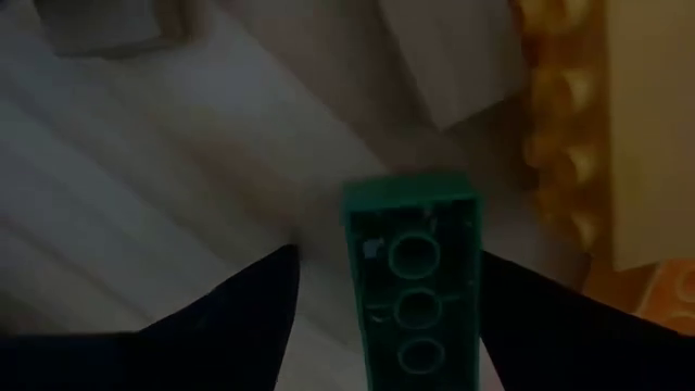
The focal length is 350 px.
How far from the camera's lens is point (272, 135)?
0.322 feet

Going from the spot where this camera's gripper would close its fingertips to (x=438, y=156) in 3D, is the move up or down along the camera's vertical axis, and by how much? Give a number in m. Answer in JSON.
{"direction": "up", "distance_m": 0.030}

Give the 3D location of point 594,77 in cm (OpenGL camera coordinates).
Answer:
(4.6, 2.3, -6.6)

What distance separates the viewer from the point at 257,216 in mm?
107

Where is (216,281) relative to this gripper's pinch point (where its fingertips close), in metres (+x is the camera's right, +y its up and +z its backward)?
(-0.054, -0.009, -0.006)

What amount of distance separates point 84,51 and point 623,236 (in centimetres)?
12.4

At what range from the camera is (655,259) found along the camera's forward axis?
0.08m

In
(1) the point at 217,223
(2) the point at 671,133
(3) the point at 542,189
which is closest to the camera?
(2) the point at 671,133

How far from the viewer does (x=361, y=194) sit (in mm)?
94

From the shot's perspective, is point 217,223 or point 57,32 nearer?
point 57,32

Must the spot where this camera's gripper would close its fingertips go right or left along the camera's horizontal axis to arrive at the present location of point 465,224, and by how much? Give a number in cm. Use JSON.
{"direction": "right", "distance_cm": 1.8}

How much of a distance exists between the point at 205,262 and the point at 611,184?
0.360ft

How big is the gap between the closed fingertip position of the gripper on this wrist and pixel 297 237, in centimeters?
2.8

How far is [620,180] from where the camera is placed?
0.07 metres

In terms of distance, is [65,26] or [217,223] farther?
[217,223]

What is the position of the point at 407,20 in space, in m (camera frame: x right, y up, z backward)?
(0.012, 0.038, -0.076)

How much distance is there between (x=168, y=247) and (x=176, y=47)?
0.06 m

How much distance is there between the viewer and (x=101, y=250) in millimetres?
111

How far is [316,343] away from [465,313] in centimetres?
5.6

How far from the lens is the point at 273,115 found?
0.10 meters

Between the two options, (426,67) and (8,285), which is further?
(8,285)

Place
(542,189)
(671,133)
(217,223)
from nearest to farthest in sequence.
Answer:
(671,133) → (542,189) → (217,223)

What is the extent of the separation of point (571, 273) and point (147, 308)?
0.14 metres

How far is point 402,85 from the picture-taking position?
0.09m

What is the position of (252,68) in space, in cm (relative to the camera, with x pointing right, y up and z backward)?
(-2.6, 3.4, -9.2)

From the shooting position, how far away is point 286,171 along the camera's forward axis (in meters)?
0.10

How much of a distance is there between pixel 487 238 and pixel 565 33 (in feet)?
0.20
